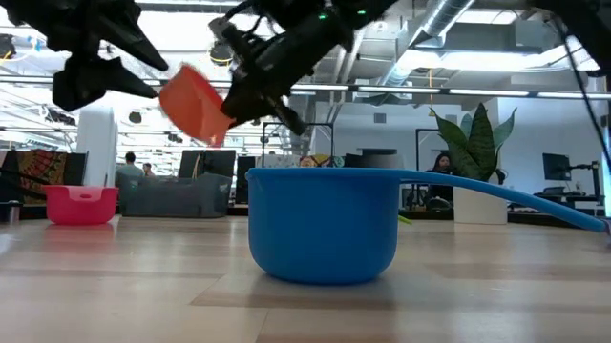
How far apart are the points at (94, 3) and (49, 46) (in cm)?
8.2
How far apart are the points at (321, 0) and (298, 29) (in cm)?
7.0
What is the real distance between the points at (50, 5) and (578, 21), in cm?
58.6
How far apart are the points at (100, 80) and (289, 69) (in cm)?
20.8
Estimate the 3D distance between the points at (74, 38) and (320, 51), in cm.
26.7
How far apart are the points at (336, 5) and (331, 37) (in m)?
0.039
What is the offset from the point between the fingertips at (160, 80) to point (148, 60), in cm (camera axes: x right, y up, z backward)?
-0.3, 1.4, 2.2
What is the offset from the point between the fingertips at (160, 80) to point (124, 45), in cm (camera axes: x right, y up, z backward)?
-1.9, 2.5, 3.5
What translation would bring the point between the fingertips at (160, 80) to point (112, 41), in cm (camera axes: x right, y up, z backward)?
-2.9, 2.7, 3.9
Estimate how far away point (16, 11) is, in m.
0.300
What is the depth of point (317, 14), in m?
0.391
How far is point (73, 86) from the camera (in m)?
0.365
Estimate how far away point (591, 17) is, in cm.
37.3
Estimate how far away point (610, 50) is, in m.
0.376
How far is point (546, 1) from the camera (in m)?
0.404
